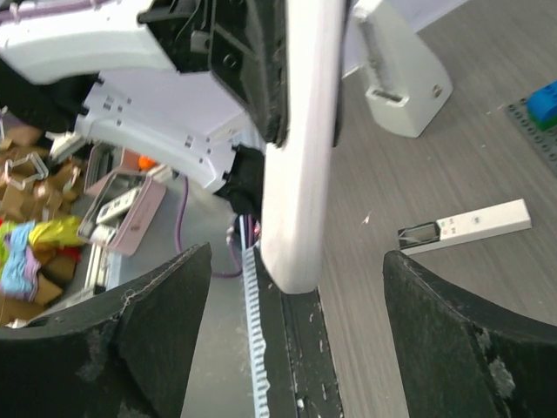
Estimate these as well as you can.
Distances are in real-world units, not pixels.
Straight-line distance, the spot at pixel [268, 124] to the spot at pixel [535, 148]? 443 mm
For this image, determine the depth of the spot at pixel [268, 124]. 150 mm
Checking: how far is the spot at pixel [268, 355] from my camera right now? 538 mm
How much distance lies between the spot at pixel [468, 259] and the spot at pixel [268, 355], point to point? 302 mm
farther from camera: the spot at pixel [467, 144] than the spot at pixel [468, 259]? Yes
